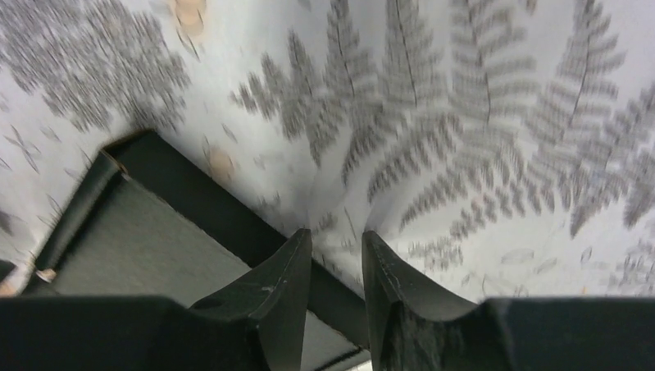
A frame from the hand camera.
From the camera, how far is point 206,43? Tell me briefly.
Point 206,43 is at a depth of 0.120 metres.
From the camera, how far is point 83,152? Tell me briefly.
Point 83,152 is at a depth of 0.152 metres.
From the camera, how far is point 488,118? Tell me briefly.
Point 488,118 is at a depth of 0.118 metres.
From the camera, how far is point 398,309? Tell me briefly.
Point 398,309 is at a depth of 0.068 metres.
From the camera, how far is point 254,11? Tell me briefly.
Point 254,11 is at a depth of 0.113 metres.
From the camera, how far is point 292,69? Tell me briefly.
Point 292,69 is at a depth of 0.120 metres.
